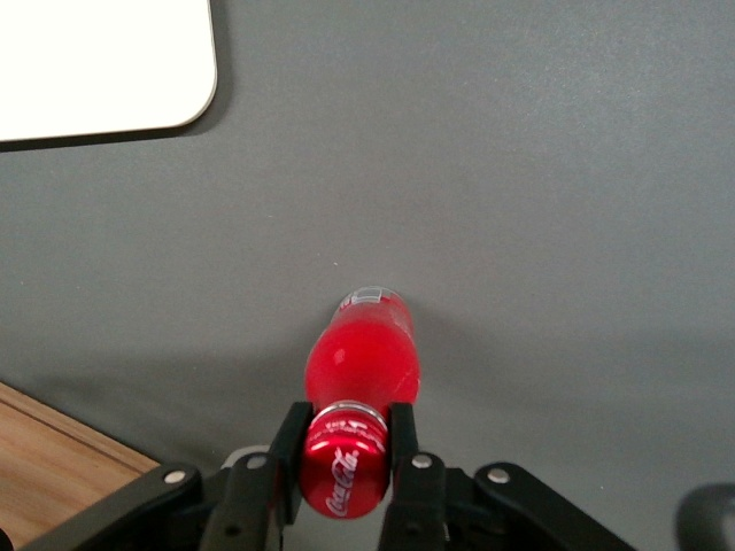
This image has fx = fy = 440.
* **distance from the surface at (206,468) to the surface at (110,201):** 20 centimeters
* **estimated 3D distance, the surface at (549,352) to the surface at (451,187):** 13 centimeters
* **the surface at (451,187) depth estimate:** 30 centimeters
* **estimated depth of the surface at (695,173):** 29 centimeters
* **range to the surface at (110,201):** 30 centimeters
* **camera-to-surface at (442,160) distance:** 29 centimeters
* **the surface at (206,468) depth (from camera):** 33 centimeters
